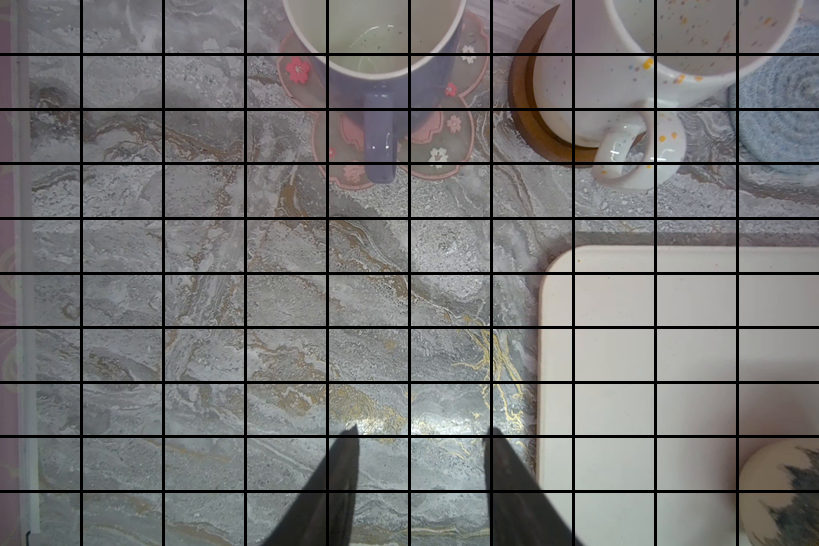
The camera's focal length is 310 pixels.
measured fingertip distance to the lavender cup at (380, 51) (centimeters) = 24.2
